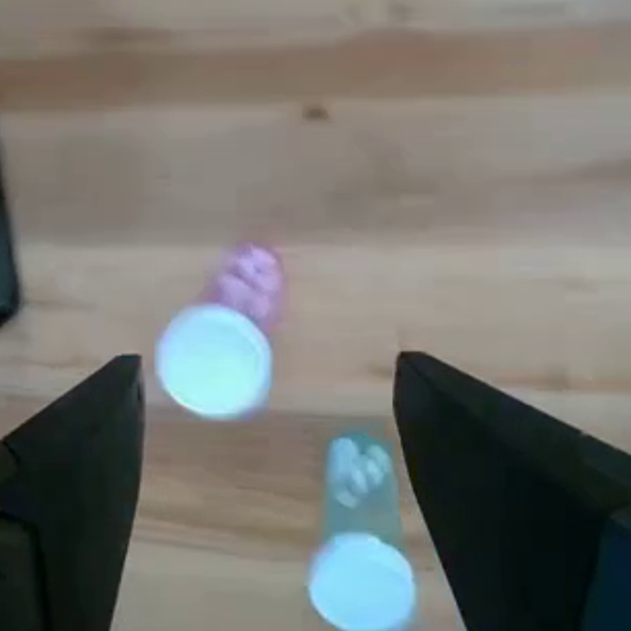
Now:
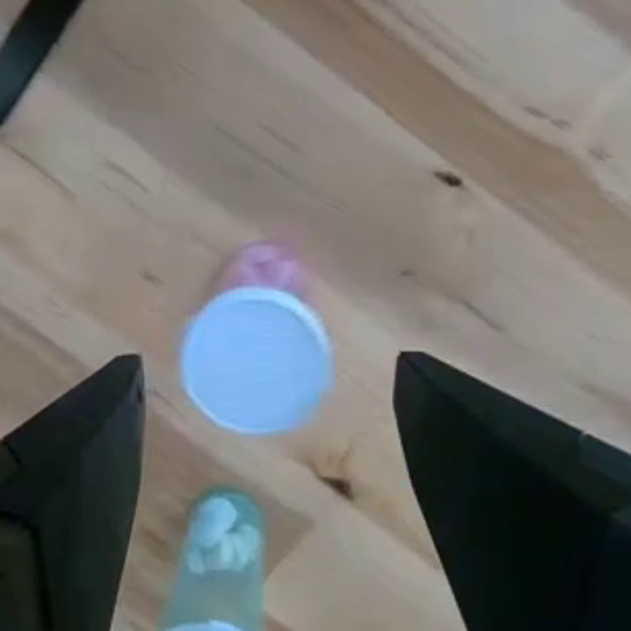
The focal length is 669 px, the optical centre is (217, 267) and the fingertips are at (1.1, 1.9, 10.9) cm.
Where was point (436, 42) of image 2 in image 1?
[229, 31]
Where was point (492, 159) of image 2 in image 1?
[331, 76]
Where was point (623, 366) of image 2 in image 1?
[566, 142]
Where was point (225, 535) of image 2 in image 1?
[352, 466]
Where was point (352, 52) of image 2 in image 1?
[182, 84]
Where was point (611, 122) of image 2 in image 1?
out of view
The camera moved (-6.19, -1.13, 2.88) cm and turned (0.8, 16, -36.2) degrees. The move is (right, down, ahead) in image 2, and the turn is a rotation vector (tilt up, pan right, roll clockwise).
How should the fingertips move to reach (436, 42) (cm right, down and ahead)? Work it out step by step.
Same point in image 1: (229, 31)
Lens distortion: small
With the camera's turn undone = (229, 31) rotated by (-0.8, -16, 36.2) degrees = (188, 36)
Shift in x = 188 - 436 = -248 px
Pixels from centre = 188 - 217 = -29 px
Depth = (focal length * move right - pixels from centre * move ahead) / shift = (669 * (-6.19) - (-29) * 2.88) / (-248) = (-4141.11 - (-83.52)) / (-248) = -4057.59 / (-248) = 16.4 cm
Right of the camera = (x - centre x) * depth / focal length = (436 - 217) * 16.4 / 669 = 5.4 cm
Down from the camera = (y - centre y) * depth / focal length = (42 - 267) * 16.4 / 669 = -5.5 cm
From the fingertips = (right, down, depth) - fingertips = (5.4, -5.5, 16.4) - (1.1, 1.9, 10.9) = (4.3, -7.4, 5.5) cm
Between the fingers? no
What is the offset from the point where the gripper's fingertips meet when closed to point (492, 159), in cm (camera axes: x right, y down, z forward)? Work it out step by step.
Same point in image 1: (331, 76)
Lens distortion: small
With the camera's turn undone = (331, 76) rotated by (-0.8, -16, 36.2) degrees = (240, 136)
Shift in x = 240 - 492 = -252 px
Pixels from centre = 240 - 217 = 23 px
Depth = (focal length * move right - pixels from centre * move ahead) / shift = (669 * (-6.19) - 23 * 2.88) / (-252) = (-4141.11 - 66.24) / (-252) = -4207.35 / (-252) = 16.7 cm
Right of the camera = (x - centre x) * depth / focal length = (492 - 217) * 16.7 / 669 = 6.9 cm
Down from the camera = (y - centre y) * depth / focal length = (159 - 267) * 16.7 / 669 = -2.7 cm
From the fingertips = (right, down, depth) - fingertips = (6.9, -2.7, 16.7) - (1.1, 1.9, 10.9) = (5.8, -4.6, 5.8) cm
Between the fingers? no
